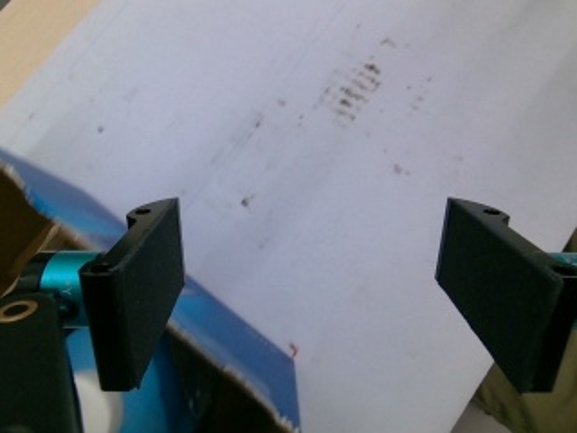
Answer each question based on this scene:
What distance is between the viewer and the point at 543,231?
0.361 m

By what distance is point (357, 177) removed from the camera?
1.196 feet

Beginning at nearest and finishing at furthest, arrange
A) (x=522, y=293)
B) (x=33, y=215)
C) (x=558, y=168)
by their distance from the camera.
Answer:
(x=522, y=293) → (x=33, y=215) → (x=558, y=168)

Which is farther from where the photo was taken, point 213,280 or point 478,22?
point 478,22

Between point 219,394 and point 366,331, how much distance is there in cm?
13.6

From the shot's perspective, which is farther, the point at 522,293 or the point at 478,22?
the point at 478,22

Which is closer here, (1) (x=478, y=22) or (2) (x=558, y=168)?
(2) (x=558, y=168)

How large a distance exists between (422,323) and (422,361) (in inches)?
1.25

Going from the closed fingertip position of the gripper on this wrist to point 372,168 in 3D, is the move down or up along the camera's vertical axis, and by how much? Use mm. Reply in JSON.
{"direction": "up", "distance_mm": 52}

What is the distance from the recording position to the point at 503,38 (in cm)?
39.4

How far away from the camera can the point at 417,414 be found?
0.331 m

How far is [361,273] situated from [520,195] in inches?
6.54

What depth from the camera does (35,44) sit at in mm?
391

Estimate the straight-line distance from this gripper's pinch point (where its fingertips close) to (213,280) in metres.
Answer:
0.246

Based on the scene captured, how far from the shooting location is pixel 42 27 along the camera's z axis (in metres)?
0.395

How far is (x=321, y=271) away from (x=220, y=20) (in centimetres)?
26.5

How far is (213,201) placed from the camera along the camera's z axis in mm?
355

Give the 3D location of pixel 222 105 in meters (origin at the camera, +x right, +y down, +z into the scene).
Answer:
(-0.063, -0.106, 0.371)

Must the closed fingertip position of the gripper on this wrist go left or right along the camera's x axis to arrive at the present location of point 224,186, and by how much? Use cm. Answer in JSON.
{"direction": "left", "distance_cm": 6.5}

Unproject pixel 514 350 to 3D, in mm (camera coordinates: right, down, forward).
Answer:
(46, 27, 80)

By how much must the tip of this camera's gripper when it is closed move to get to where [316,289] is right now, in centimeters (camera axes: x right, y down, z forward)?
(1.8, 5.7, 23.2)

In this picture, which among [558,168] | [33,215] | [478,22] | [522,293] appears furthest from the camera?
[478,22]

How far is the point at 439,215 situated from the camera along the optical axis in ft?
1.184

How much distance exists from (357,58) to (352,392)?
30.9cm

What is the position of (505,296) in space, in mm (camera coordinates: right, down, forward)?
(45, 17, 83)

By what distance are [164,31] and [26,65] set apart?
146 millimetres

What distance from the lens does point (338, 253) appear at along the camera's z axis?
352mm
